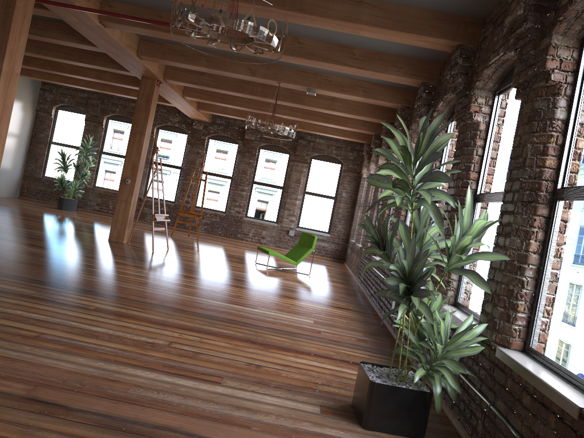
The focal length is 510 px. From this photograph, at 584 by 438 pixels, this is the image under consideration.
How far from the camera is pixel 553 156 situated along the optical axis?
10.5 ft

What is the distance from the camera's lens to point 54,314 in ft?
14.1

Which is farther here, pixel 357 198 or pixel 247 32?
pixel 357 198

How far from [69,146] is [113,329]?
11.5m

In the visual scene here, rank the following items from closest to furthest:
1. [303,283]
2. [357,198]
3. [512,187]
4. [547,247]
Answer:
1. [547,247]
2. [512,187]
3. [303,283]
4. [357,198]

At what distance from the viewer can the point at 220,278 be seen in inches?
303

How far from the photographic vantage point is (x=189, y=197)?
14.1m

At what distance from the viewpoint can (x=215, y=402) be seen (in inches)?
125

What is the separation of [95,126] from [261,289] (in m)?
9.13

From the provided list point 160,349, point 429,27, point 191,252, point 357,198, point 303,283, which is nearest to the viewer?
point 160,349

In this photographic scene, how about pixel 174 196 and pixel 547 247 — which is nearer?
pixel 547 247

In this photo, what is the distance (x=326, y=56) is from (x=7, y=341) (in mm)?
4601

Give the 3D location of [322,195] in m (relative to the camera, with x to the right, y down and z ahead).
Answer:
(0.86, 0.01, 14.18)

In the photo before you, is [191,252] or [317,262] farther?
[317,262]

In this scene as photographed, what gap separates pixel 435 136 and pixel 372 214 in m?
7.40

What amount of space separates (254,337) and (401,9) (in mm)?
3426

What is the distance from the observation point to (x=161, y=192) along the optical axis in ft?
46.9

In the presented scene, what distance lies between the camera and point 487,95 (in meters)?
4.66

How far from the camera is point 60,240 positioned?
26.9ft

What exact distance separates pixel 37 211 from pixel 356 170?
8061 millimetres

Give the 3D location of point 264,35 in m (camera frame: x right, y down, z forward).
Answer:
(-0.17, -1.02, 3.24)

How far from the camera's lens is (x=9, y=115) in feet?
16.9

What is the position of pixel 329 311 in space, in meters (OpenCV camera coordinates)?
(0.51, 1.55, 6.77)
